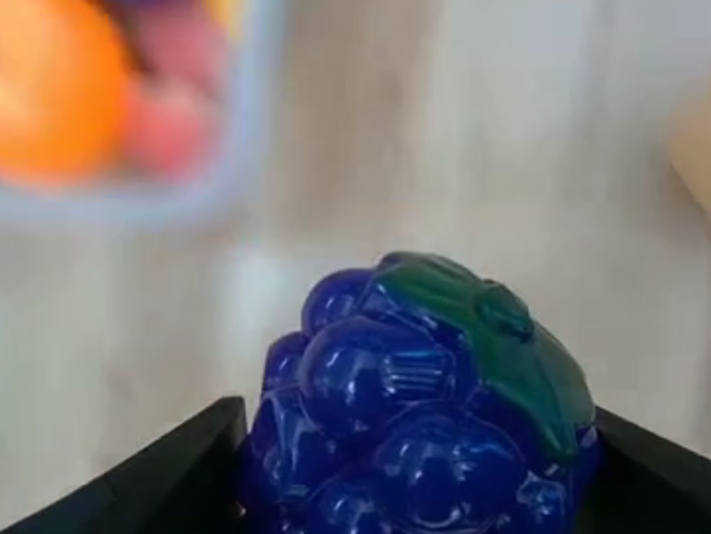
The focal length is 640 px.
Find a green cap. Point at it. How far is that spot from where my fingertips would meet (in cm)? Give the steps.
Where the fingertips would meet: at (389, 422), depth ≈ 11.0 cm
Green cap: at (497, 324), depth ≈ 8.6 cm
Ahead = object depth − fingertip depth = 8.6 − 11.0 = -2.4 cm
Right of the fingertips ≈ 1.2 cm
Down from the fingertips ≈ -1.7 cm
Distance = √(ahead² + right² + down²) = √((-2.4)² + 1.2² + (-1.7)²) = 3.2 cm
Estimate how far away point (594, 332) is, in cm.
17.6
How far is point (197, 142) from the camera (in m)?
0.166
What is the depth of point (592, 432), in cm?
8.3
